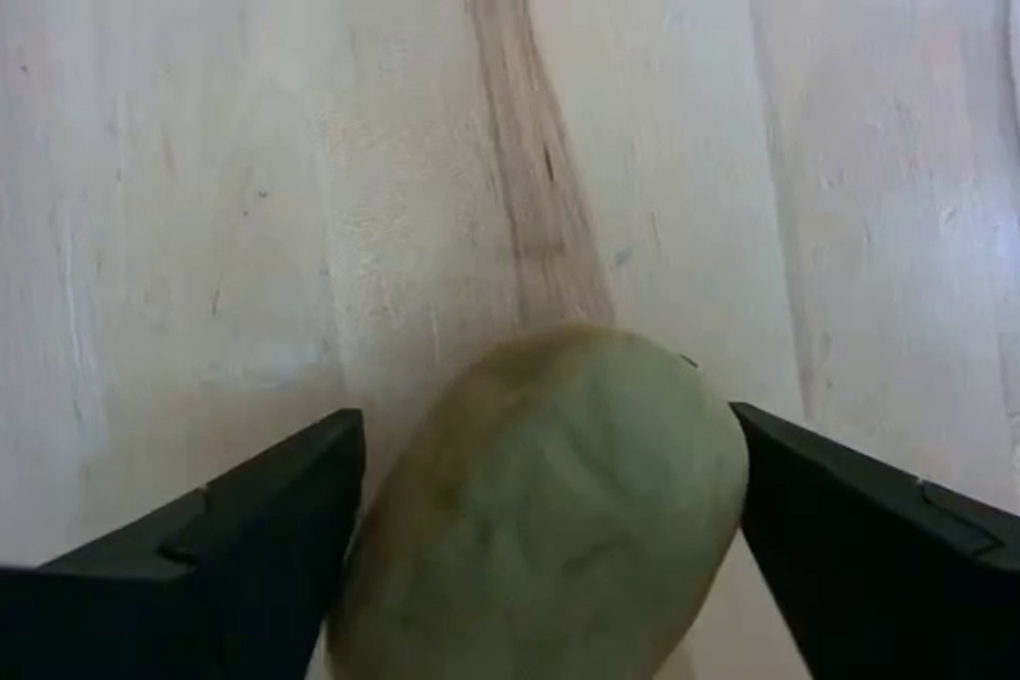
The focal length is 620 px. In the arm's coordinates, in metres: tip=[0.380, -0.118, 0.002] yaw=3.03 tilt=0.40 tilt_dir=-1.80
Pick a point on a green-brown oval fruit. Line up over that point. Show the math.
Green-brown oval fruit: pixel (548, 527)
Spot straight below the gripper: (556, 442)
Offset right in the image ≈ -0.004 m
Offset up in the image ≈ -0.010 m
Image right, in the arm's axes = (cos(yaw), sin(yaw)) = (cos(3.03), sin(3.03)) = (-0.994, 0.111)
Image up, in the arm's axes = (-sin(yaw), cos(yaw)) = (-0.111, -0.994)
Move = offset right × image right + offset up × image up = -0.004 × (-0.994, 0.111) + (-0.010) × (-0.111, -0.994) = (0.005, 0.009) m
Goal = tip + move = (0.380, -0.118) + (0.005, 0.009) = (0.385, -0.109) m
Distance to move = √(0.005² + 0.009²) = 0.010 m
Lined up already (within 0.02 m)? 0.010 < 0.02, so yes
